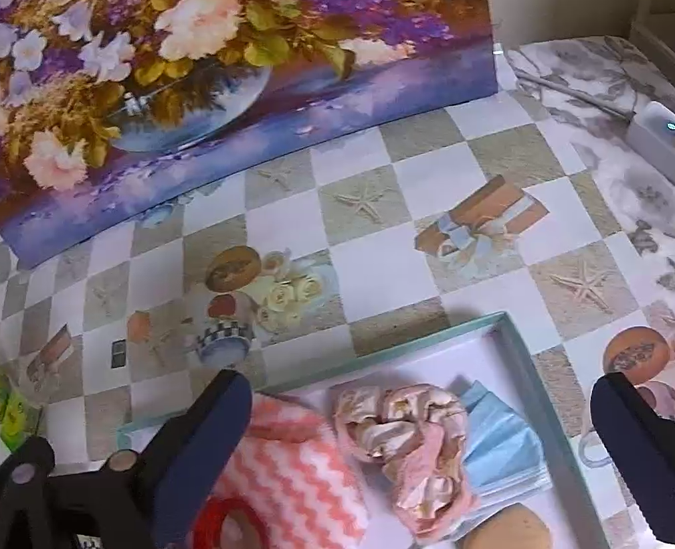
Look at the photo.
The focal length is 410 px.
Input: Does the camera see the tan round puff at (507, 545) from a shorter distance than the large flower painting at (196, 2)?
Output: yes
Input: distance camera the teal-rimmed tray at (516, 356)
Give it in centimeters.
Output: about 23.0 centimeters
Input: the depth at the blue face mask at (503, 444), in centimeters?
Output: about 20.1 centimeters
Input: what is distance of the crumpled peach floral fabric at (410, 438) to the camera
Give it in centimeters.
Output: about 20.3 centimeters
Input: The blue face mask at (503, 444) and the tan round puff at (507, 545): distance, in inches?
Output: about 2.5 inches
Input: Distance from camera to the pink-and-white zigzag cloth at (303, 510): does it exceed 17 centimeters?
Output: yes
